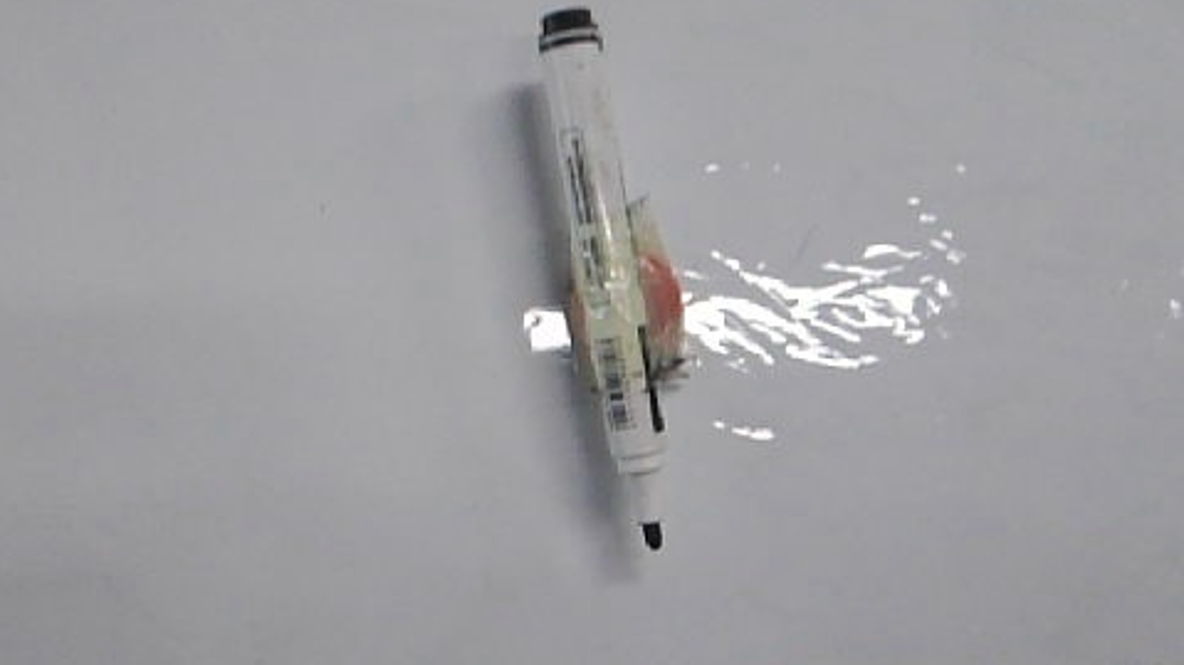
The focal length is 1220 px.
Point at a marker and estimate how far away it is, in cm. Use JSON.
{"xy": [611, 297], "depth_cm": 29.8}
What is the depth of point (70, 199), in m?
0.309
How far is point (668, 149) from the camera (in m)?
0.321
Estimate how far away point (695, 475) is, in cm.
32.8
